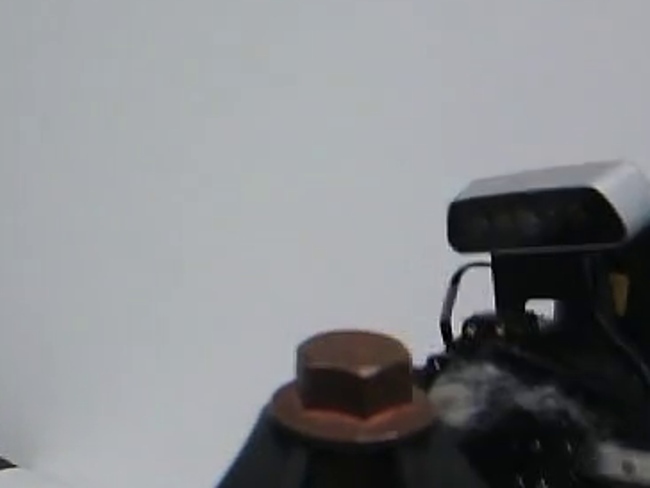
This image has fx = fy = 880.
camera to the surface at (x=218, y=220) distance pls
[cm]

~74.2 centimeters

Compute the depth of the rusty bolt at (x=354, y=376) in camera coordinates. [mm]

~105 millimeters

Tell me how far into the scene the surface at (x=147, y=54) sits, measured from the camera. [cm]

~74.1 centimeters

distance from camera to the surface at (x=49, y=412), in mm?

~828 millimeters

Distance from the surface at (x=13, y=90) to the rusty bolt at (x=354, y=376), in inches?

~29.6 inches

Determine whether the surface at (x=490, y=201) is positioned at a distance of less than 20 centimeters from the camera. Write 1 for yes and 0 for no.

0

